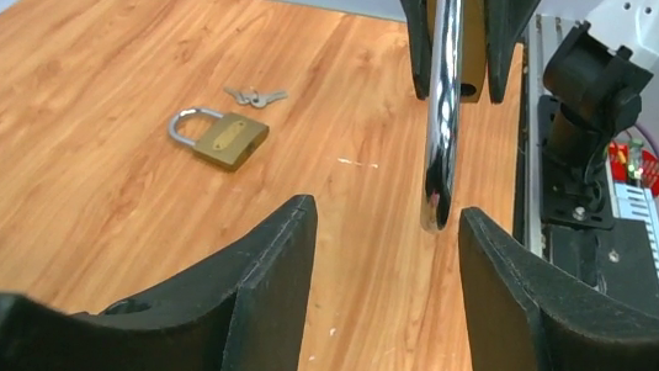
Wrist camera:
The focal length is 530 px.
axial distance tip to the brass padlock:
10.5 inches
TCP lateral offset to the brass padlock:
left by 6.6 inches
